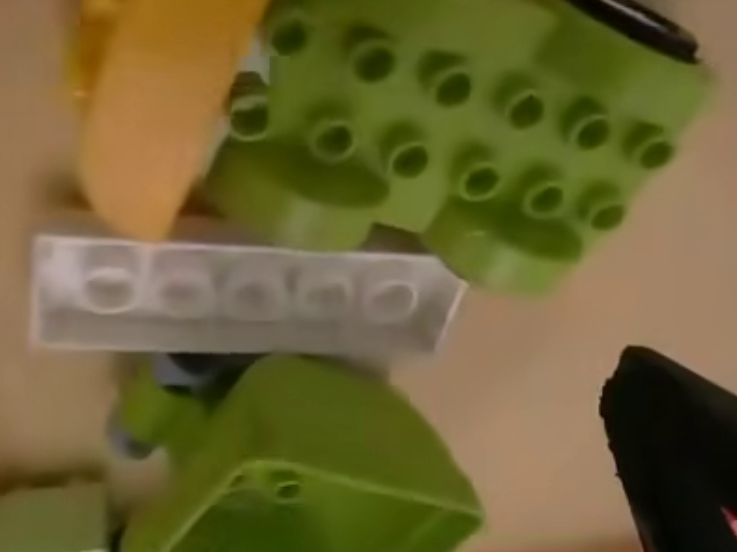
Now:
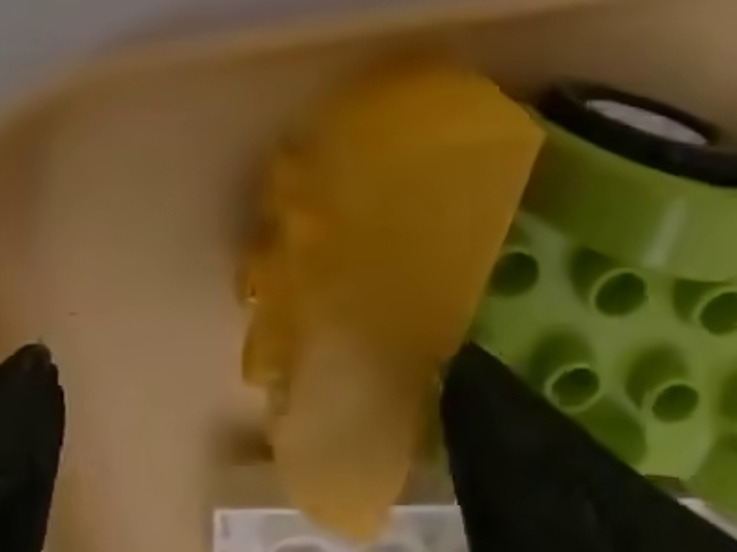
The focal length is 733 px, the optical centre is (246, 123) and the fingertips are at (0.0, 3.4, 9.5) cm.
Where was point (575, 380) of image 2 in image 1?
[333, 135]
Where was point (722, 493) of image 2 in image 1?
[443, 240]
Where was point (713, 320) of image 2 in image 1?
[446, 96]
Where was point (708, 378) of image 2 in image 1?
[439, 144]
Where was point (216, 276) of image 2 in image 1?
[50, 39]
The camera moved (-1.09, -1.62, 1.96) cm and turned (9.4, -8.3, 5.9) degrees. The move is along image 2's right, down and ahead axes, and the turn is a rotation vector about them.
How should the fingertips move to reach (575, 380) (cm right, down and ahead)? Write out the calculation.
Match in image 1: (333, 135)
Lens distortion: small
Without the rotation = (333, 135) rotated by (-9.4, 8.3, -5.9) degrees = (453, 244)
Shift in y = 244 − 380 = -136 px
Pixels from centre = 244 − 123 = 121 px
Depth = (focal length × move down − pixels from centre × move ahead) ÷ shift = (733 × (-1.62) − 121 × 1.96) ÷ (-136) = (-1187.46 − 237.16) ÷ (-136) = -1424.62 ÷ (-136) = 10.5 cm
Right of the camera = (x − centre x) × depth ÷ focal length = (575 − 246) × 10.5 ÷ 733 = 4.7 cm
Down from the camera = (y − centre y) × depth ÷ focal length = (380 − 123) × 10.5 ÷ 733 = 3.7 cm
From the fingertips = (right, down, depth) − fingertips = (4.7, 3.7, 10.5) − (0.0, 3.4, 9.5) = (4.7, 0.3, 1.0) cm
Would the fingertips close on that exact spot? maybe
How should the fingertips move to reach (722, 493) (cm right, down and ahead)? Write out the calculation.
Match in image 1: (443, 240)
Lens distortion: small
Without the rotation = (443, 240) rotated by (-9.4, 8.3, -5.9) degrees = (592, 349)
Shift in y = 349 − 493 = -144 px
Pixels from centre = 349 − 123 = 226 px
Depth = (focal length × move down − pixels from centre × move ahead) ÷ shift = (733 × (-1.62) − 226 × 1.96) ÷ (-144) = (-1187.46 − 442.96) ÷ (-144) = -1630.42 ÷ (-144) = 11.3 cm
Right of the camera = (x − centre x) × depth ÷ focal length = (722 − 246) × 11.3 ÷ 733 = 7.3 cm
Down from the camera = (y − centre y) × depth ÷ focal length = (493 − 123) × 11.3 ÷ 733 = 5.7 cm
From the fingertips = (right, down, depth) − fingertips = (7.3, 5.7, 11.3) − (0.0, 3.4, 9.5) = (7.3, 2.3, 1.8) cm
Would the fingertips close on that exact spot? no
